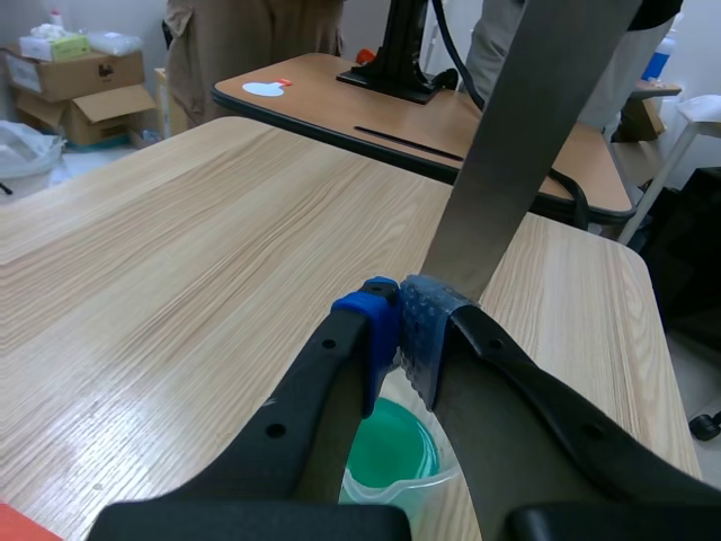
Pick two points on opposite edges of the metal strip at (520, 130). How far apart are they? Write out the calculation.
Real span: about 2.9 cm
Edge pixels: (485, 111), (558, 151)
Span in the image = sqrt((558 - 485)^2 + (151 - 111)^2) = 83 px
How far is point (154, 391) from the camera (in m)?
0.28
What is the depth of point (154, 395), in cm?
28.0
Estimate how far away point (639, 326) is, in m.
0.42
